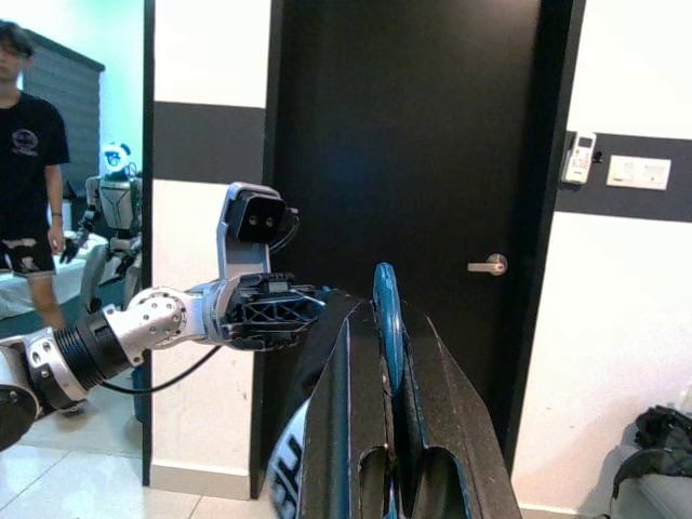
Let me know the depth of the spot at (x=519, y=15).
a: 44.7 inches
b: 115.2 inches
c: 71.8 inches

a

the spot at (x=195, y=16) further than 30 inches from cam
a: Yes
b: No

a

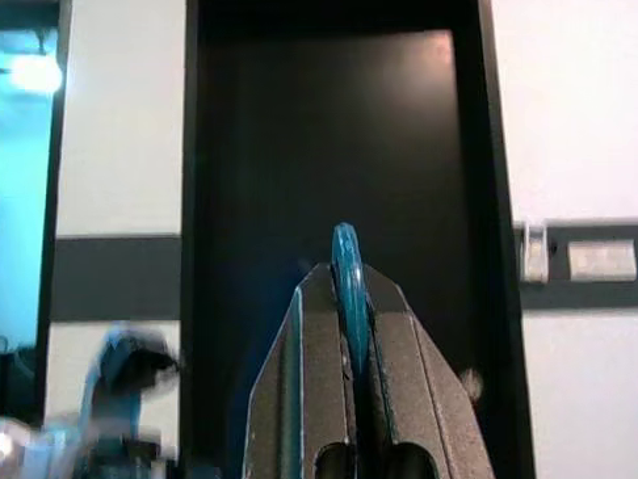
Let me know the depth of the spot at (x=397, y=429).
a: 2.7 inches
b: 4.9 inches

a

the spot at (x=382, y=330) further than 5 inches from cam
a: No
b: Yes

a

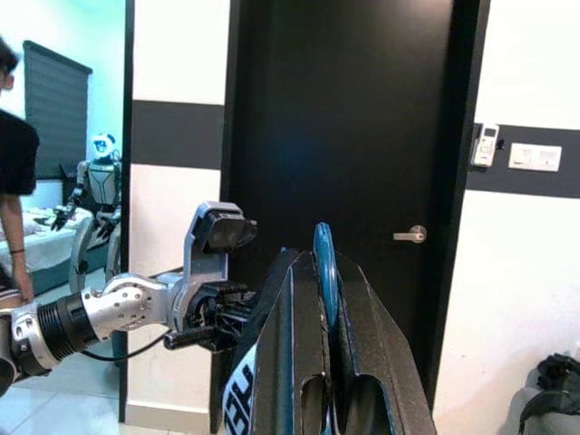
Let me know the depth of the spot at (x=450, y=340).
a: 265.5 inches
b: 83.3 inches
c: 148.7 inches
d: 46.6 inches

d

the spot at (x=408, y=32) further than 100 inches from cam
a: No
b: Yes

a

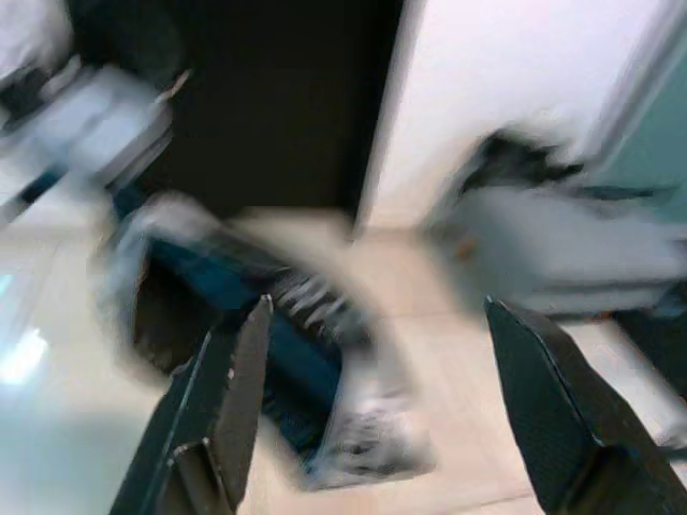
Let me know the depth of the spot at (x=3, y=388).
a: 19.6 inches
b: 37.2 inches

b

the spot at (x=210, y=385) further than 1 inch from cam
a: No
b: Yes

b

